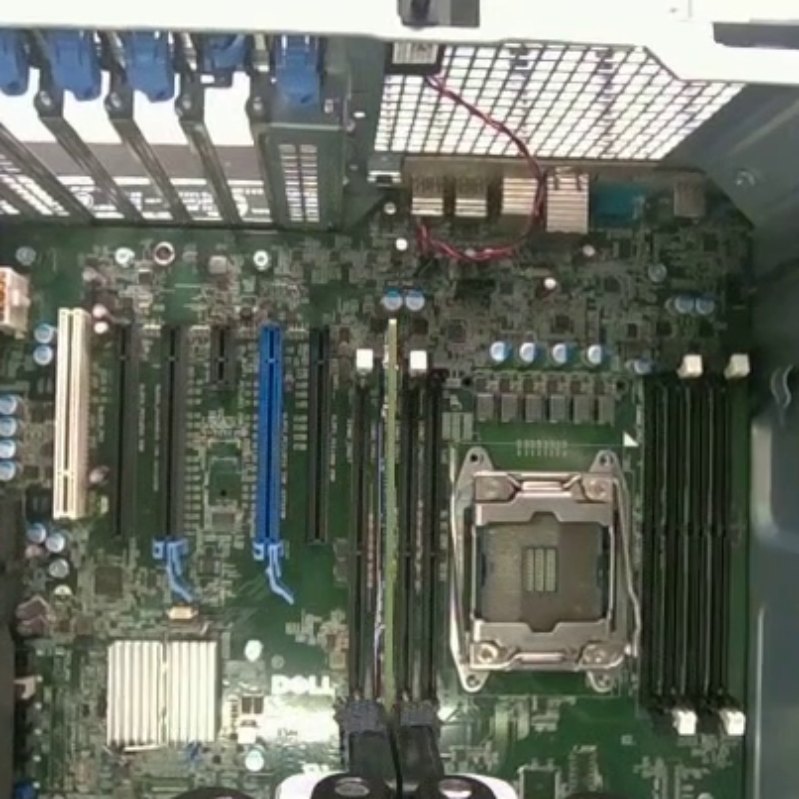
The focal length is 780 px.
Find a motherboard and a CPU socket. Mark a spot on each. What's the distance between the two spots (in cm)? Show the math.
Motherboard: pixel (324, 474), depth ≈ 33.3 cm
CPU socket: pixel (540, 589), depth ≈ 33.2 cm
Difference across the image ≈ 10.4 cm
Depth difference = 33.3 - 33.2 = 0.1 cm
Distance = sqrt(difference across the image^2 + depth difference^2) = sqrt(10.4^2 + 0.1^2) = 10.4 cm
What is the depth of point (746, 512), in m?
0.34
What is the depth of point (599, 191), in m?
0.33
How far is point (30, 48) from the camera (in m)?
0.21
